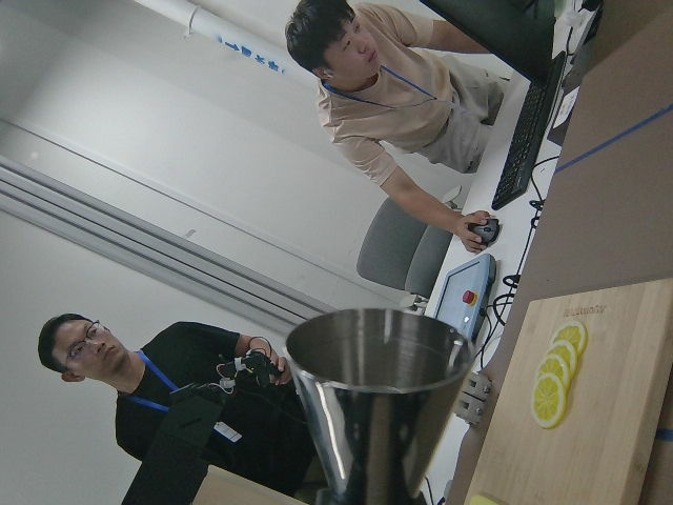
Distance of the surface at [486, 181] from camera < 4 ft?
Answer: No
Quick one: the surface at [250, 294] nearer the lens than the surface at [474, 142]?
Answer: Yes
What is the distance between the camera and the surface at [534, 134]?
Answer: 4.0 ft
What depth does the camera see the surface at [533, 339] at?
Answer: 2.1 ft
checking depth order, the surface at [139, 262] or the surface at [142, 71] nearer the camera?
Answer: The surface at [139, 262]
